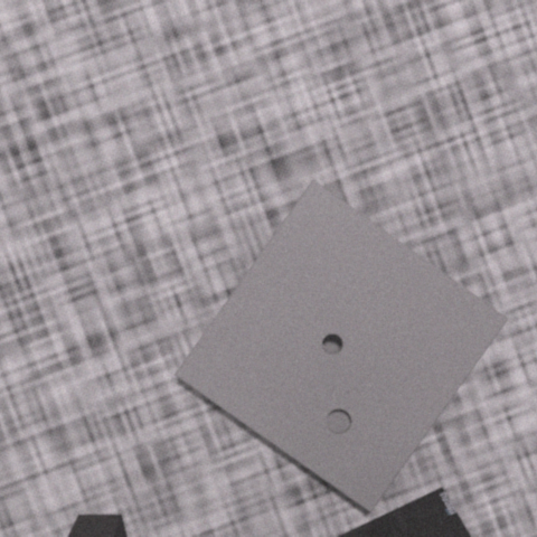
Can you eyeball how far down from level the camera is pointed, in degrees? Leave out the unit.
87
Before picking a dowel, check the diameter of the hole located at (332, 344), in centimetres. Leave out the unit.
0.8
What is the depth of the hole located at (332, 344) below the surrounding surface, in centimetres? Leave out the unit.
1.0
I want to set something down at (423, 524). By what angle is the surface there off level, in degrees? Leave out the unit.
90
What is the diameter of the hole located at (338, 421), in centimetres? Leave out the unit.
0.9
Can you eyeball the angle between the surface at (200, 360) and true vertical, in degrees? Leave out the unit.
90
